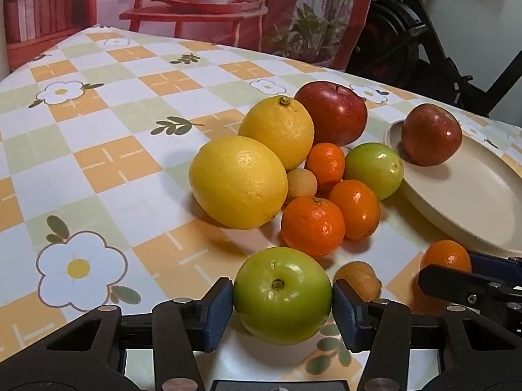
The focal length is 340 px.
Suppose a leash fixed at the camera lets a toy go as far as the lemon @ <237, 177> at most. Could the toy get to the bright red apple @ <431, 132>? No.
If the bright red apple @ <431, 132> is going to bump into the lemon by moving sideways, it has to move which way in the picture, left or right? Left.
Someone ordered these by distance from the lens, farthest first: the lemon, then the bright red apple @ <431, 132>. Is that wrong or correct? Wrong.
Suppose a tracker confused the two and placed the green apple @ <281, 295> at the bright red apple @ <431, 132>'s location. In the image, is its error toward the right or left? Right.
